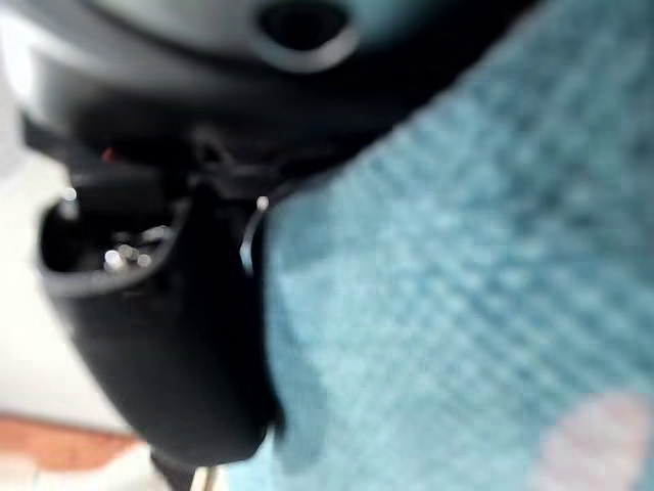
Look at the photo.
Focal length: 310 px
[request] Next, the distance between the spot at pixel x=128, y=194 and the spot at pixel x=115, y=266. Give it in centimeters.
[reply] Straight line: 1.6 centimeters.
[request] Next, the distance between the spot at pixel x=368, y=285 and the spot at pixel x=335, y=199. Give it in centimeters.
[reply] Straight line: 1.9 centimeters.
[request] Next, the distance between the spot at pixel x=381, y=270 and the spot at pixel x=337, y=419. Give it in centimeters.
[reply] Straight line: 4.4 centimeters.
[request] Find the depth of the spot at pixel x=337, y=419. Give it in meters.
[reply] The spot at pixel x=337, y=419 sits about 0.079 meters away.
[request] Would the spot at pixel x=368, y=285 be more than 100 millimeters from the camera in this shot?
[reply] No.
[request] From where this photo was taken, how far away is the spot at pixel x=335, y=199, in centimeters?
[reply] It's 6.3 centimeters away.
